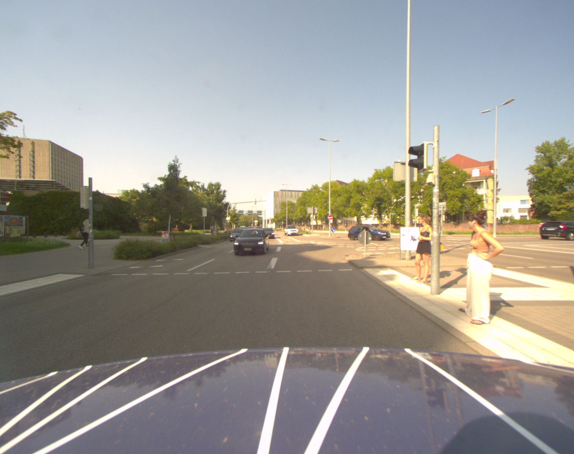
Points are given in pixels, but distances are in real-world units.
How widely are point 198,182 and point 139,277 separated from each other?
48182 mm

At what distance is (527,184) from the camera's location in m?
64.3

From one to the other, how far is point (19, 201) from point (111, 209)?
9090 millimetres

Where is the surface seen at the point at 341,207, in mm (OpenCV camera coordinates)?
(18006, -6329, 77554)

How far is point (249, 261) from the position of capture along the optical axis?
11.4 m

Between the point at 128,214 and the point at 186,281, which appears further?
the point at 128,214

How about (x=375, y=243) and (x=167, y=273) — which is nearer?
(x=167, y=273)

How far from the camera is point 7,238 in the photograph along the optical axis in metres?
14.9

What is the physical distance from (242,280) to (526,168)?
85.8 metres

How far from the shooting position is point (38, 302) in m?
5.59

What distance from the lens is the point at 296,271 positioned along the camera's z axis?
28.0 ft

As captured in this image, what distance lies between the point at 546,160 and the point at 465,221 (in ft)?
69.7

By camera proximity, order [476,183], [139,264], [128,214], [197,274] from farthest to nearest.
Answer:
[476,183]
[128,214]
[139,264]
[197,274]

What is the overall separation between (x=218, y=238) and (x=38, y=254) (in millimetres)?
14041

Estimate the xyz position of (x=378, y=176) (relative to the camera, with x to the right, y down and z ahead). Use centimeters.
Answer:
(2595, -1426, 6754)

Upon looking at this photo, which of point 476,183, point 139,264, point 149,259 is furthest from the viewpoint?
point 476,183

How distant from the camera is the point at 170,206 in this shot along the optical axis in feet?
47.9

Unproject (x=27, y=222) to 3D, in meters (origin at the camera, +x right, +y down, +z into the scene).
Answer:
(-17.53, -0.29, 15.90)

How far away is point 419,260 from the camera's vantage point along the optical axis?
19.2 ft

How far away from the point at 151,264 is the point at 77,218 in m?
28.5

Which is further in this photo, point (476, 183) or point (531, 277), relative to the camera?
point (476, 183)

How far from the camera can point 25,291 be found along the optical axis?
6531 mm

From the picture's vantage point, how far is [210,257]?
43.4 feet
